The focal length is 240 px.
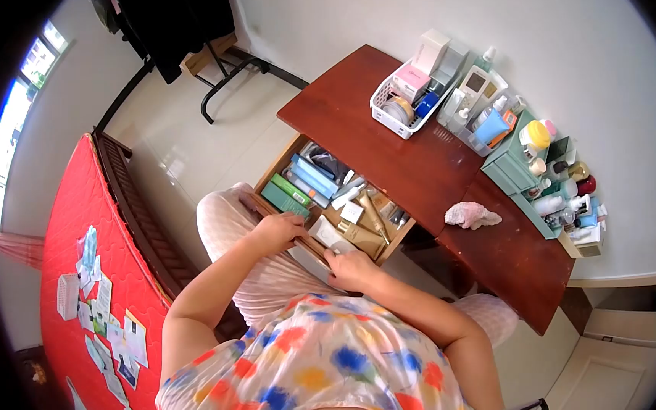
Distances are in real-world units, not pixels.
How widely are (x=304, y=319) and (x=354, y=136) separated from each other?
0.379m

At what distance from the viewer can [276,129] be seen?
3.597ft

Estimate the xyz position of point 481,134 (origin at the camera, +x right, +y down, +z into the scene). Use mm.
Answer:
(352, -172, 441)

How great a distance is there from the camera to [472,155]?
1.914ft

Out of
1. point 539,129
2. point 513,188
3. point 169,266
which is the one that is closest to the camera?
point 539,129

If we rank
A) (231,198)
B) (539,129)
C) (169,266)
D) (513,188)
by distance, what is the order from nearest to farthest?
(539,129), (513,188), (231,198), (169,266)

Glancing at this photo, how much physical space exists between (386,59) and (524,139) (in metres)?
0.442

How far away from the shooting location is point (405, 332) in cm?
29.9

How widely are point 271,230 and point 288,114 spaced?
0.279m

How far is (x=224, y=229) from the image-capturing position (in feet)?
1.622

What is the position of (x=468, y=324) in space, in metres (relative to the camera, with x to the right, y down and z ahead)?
(0.247, 0.210, 0.321)

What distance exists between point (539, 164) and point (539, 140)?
53 mm

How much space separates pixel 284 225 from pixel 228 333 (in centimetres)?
47.9

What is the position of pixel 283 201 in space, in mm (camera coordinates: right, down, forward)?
(-113, -10, 581)

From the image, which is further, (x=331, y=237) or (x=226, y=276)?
(x=331, y=237)

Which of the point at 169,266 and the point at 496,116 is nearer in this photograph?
the point at 496,116

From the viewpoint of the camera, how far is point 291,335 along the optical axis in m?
0.269

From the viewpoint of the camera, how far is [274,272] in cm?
49.3

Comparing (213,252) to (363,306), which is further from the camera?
(213,252)

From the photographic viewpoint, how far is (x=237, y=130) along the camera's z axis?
1123mm

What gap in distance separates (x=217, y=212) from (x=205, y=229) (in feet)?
0.166

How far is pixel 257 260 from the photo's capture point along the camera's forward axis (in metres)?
0.440

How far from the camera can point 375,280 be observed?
1.393 ft
